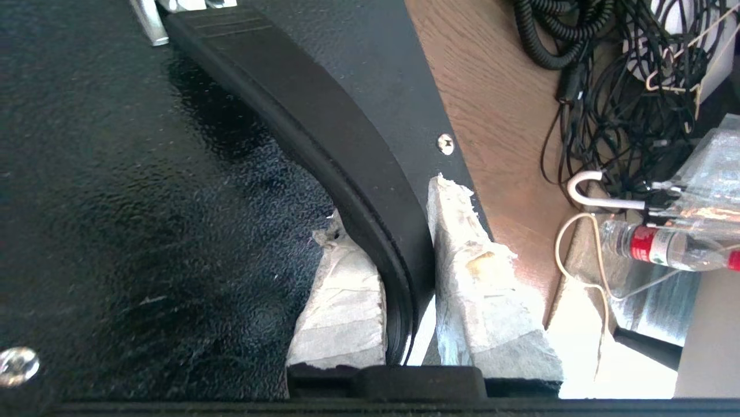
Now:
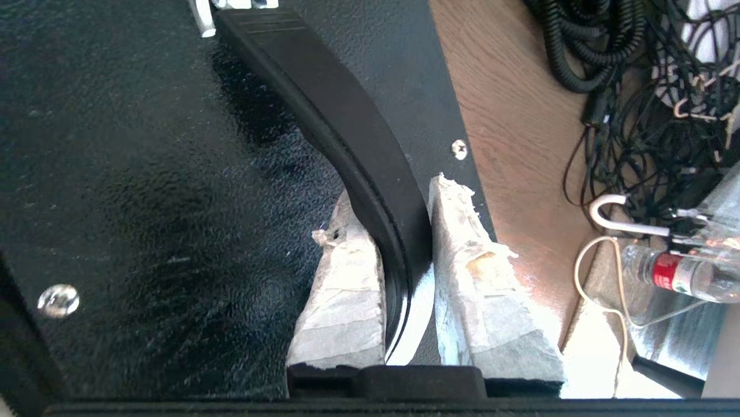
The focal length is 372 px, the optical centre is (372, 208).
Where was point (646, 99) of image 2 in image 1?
[618, 73]
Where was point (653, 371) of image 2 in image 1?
[633, 341]
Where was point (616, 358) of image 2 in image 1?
[598, 331]
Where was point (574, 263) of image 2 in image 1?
[555, 242]
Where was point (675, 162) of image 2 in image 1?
[647, 135]
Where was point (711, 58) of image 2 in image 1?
[679, 29]
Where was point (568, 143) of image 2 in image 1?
[543, 121]
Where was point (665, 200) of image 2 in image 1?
[639, 173]
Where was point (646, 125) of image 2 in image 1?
[619, 100]
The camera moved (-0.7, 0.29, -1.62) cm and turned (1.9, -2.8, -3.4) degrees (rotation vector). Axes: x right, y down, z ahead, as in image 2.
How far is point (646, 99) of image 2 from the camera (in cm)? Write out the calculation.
Match in image 1: (618, 73)
Lens distortion: small
With the camera's turn undone = (618, 73) rotated by (-1.9, 2.8, 3.4) degrees = (650, 98)
Parallax in x = 650 − 646 = 4 px, too small to triangulate
Depth ≈ 62.0 cm
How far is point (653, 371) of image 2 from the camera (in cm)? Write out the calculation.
Match in image 1: (633, 341)
Lens distortion: small
With the camera's turn undone = (633, 341) rotated by (-1.9, 2.8, 3.4) degrees = (656, 377)
Parallax in y = 377 − 371 = 6 px, too small to triangulate
Depth ≈ 71.2 cm
